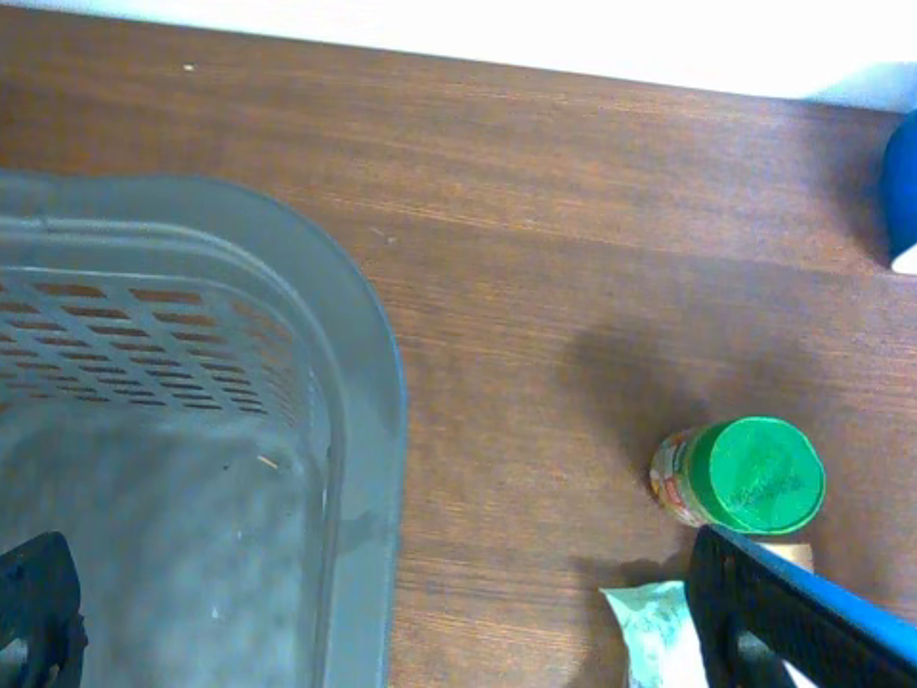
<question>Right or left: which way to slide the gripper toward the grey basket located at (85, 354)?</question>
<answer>Looks like left.</answer>
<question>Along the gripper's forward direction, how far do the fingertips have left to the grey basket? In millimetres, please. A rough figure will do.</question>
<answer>Estimated 200mm.</answer>
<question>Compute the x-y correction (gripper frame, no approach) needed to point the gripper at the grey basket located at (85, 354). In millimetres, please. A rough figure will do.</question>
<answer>Move 148mm left and 65mm down.</answer>
